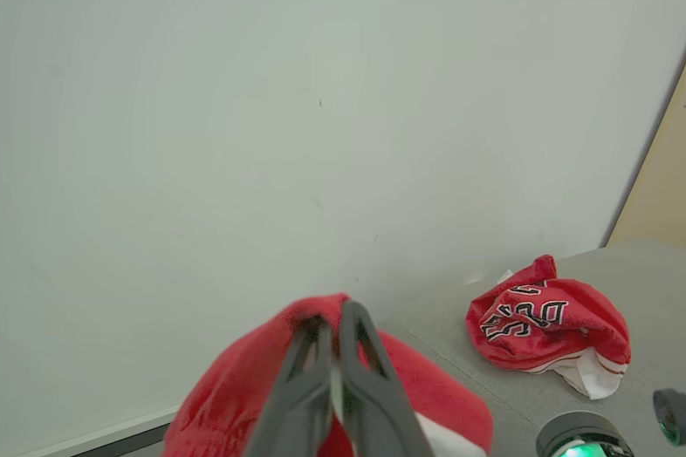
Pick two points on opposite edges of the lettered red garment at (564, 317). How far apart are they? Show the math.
Real span ≈ 12.9 cm
Endpoints: (525, 371), (588, 285)
Apparent span = √((588 - 525)² + (371 - 285)²) = 107 px
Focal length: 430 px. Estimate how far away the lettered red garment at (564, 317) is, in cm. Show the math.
Depth = focal length · real span / apparent span = 430 · 12.9 / 107 = 51.8 cm
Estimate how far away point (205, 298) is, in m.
0.71
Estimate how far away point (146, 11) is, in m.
0.48
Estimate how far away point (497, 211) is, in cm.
110.9
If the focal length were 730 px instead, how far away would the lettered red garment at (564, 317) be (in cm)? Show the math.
Depth = focal length · real span / apparent span = 730 · 12.9 / 107 = 88.0 cm
